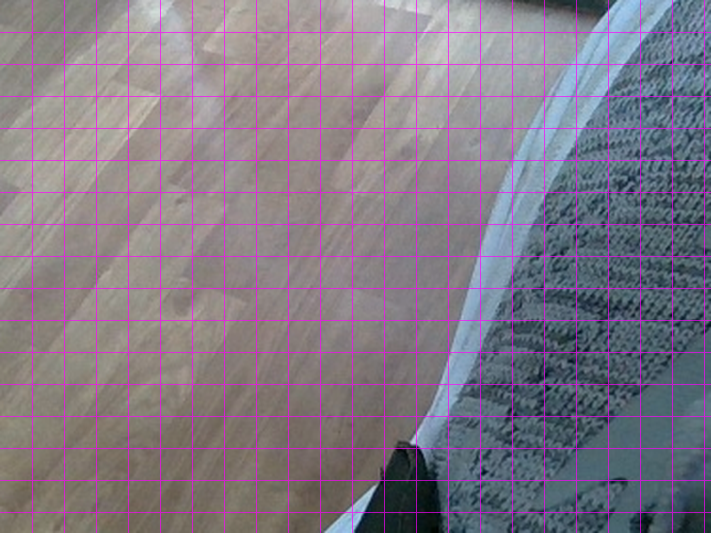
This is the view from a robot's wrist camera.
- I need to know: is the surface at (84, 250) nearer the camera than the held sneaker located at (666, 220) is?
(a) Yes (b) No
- b
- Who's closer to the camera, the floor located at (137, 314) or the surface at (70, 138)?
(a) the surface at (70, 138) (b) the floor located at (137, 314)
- b
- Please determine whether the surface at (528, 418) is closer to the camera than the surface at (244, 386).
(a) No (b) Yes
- b
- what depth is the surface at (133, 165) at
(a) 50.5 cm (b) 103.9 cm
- b
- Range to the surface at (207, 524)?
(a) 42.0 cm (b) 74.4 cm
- b
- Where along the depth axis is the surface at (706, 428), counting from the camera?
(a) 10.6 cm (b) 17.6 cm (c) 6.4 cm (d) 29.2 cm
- c
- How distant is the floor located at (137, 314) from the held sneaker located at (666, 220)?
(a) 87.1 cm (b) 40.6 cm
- a
